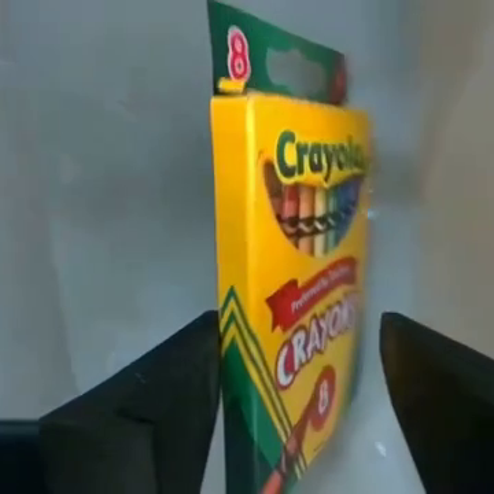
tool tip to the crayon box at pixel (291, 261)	0.8 in.
